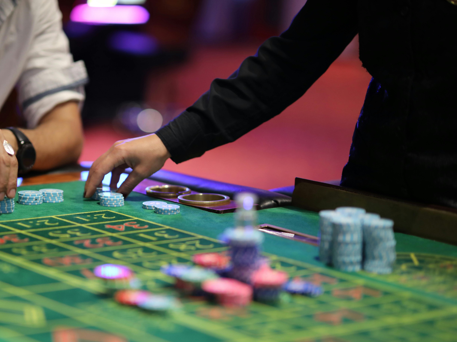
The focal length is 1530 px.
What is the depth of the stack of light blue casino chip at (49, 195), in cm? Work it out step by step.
Edge pixels: (39, 191), (63, 191)
True size ≈ 3.4 cm
Size in pixels = 63 - 39 = 24 px
Depth = focal length × true size / size in pixels = 1530 × 3.4 / 24 = 216.8 cm
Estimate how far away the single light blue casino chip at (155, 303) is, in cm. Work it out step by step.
Edge pixels: (138, 302), (178, 306)
True size ≈ 4.5 cm
Size in pixels = √((178 - 138)² + (306 - 302)²) = 40 px
Depth = focal length × true size / size in pixels = 1530 × 4.5 / 40 = 172.1 cm
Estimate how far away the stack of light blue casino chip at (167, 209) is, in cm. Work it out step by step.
Edge pixels: (154, 209), (179, 209)
True size ≈ 3.4 cm
Size in pixels = 179 - 154 = 25 px
Depth = focal length × true size / size in pixels = 1530 × 3.4 / 25 = 208.1 cm
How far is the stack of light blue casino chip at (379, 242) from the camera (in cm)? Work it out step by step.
Edge pixels: (379, 218), (379, 273)
True size ≈ 6.7 cm
Size in pixels = 273 - 218 = 55 px
Depth = focal length × true size / size in pixels = 1530 × 6.7 / 55 = 186.4 cm
